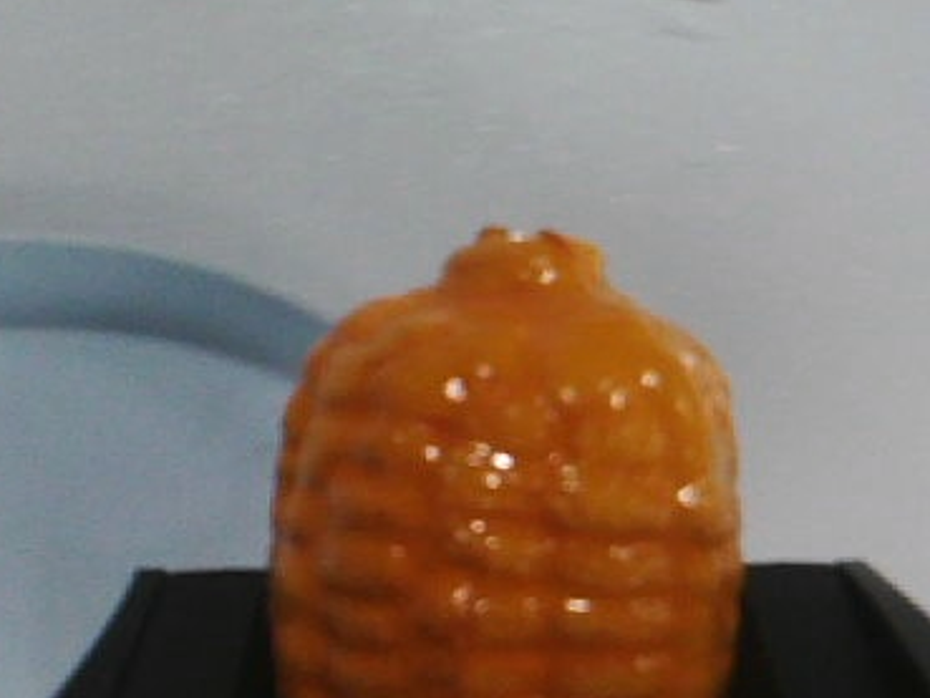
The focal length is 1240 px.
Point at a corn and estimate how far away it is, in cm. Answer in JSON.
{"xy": [507, 555], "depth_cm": 9.3}
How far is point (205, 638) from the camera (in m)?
0.10
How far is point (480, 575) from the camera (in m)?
0.09
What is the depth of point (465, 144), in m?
0.21
